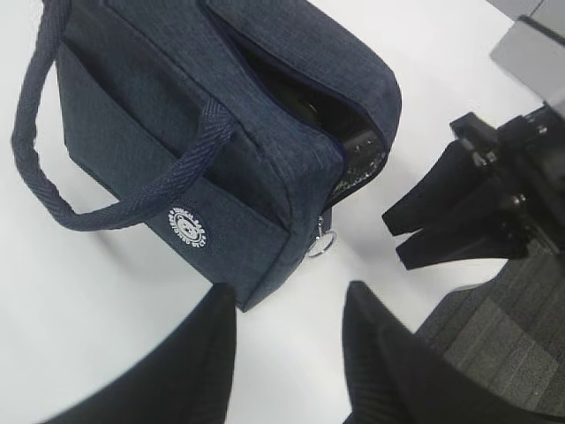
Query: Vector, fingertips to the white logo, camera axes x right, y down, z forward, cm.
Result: -7.2, -1.4, 19.6
